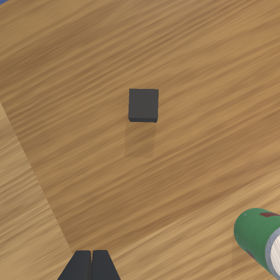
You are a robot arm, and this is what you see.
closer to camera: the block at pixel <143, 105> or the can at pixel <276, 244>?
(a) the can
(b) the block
(a)

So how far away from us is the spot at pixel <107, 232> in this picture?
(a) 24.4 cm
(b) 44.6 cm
(b)

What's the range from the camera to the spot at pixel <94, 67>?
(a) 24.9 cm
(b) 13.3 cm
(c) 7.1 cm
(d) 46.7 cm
(d)

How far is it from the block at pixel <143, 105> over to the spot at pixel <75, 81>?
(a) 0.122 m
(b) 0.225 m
(a)

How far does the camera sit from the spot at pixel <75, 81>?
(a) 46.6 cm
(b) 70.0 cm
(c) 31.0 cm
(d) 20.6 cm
(a)

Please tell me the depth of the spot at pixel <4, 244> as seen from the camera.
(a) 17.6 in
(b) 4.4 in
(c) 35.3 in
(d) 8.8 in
(a)

